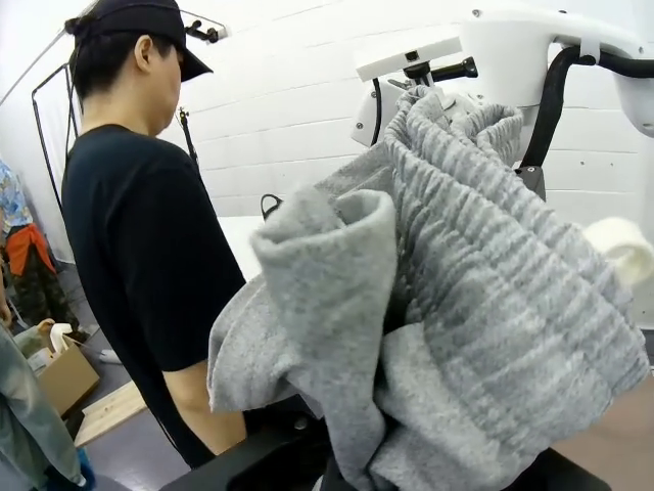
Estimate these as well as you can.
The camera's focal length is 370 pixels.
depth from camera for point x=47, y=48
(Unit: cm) around 227.2 centimetres
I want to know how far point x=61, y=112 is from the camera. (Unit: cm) around 254.2 centimetres
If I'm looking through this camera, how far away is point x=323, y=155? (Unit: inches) around 73.2 inches
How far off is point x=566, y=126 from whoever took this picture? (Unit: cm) around 133.9 centimetres
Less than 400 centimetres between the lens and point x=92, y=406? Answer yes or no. yes
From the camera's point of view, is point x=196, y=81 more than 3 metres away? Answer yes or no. no
